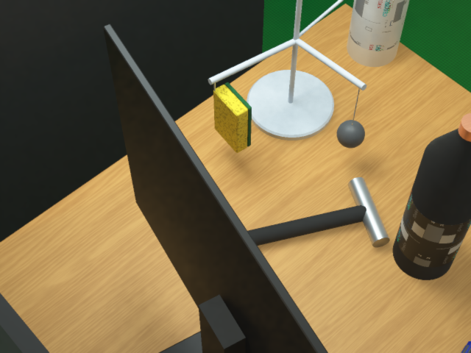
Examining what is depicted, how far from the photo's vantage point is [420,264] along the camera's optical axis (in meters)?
1.13

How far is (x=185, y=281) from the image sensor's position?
99.9 centimetres

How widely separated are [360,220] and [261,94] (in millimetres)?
283

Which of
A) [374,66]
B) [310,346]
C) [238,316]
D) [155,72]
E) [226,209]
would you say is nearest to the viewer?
[310,346]

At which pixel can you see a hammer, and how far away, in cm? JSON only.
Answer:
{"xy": [331, 220], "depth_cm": 119.4}

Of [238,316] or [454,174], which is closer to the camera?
[238,316]

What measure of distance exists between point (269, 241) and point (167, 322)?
0.623ft

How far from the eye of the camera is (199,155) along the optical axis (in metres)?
1.29

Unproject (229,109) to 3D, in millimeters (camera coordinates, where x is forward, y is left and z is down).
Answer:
(1157, 8, -95)

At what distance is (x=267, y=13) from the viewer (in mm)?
2497

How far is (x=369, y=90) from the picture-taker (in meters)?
1.37

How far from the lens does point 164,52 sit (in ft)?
5.17

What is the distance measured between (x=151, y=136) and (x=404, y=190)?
1.819 feet

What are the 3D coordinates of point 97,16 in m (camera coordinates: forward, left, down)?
(1.375, 0.235, -0.272)

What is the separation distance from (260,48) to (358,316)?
0.85m

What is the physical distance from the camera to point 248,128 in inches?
46.88

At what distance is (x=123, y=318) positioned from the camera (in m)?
1.13

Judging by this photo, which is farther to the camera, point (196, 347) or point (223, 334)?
point (196, 347)
